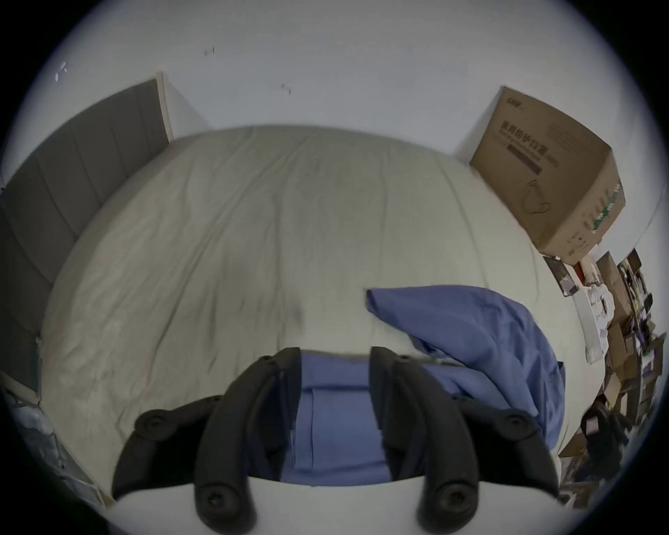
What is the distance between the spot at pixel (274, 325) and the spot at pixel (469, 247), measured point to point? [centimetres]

39.5 centimetres.

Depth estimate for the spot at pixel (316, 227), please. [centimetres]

32.1 centimetres.

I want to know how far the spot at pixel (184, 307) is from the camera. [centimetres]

21.1 centimetres.

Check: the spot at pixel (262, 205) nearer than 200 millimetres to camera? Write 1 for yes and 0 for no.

0

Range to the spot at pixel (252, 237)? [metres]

0.292 metres.

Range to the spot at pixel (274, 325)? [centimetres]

21.9 centimetres.

